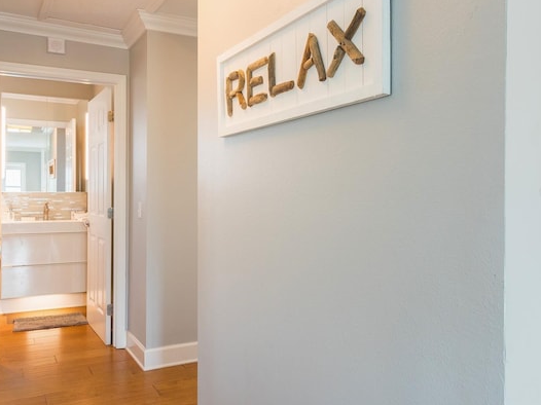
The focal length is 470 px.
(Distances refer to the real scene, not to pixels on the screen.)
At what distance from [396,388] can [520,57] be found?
29.6 inches

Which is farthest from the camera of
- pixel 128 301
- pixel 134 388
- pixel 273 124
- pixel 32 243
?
pixel 32 243

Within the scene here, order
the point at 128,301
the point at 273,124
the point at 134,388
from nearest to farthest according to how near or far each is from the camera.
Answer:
the point at 273,124 < the point at 134,388 < the point at 128,301

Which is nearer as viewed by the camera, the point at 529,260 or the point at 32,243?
the point at 529,260

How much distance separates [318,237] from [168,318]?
217 centimetres

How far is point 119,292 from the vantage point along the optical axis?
3.56m

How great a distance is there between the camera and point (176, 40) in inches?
128

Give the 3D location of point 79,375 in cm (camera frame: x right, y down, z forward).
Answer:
(-125, 114, 307)

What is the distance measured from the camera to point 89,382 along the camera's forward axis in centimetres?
296

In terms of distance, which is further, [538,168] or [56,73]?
[56,73]

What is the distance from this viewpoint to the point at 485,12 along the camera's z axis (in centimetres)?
88

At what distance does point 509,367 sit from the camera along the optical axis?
2.83 feet

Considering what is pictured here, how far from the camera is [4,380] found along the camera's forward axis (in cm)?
296

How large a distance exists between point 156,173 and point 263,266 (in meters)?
1.76

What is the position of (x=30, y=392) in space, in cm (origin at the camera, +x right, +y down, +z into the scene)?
(-145, 114, 280)

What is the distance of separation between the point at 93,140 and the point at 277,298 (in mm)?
3031

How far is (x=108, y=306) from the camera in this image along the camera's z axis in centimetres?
365

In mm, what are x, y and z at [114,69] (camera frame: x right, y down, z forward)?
(-1190, -1017, 3527)

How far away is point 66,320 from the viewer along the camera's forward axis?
172 inches

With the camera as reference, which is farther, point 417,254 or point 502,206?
point 417,254

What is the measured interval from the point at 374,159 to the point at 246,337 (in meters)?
0.94

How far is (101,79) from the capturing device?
3.48 metres

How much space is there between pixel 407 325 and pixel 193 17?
2.73m
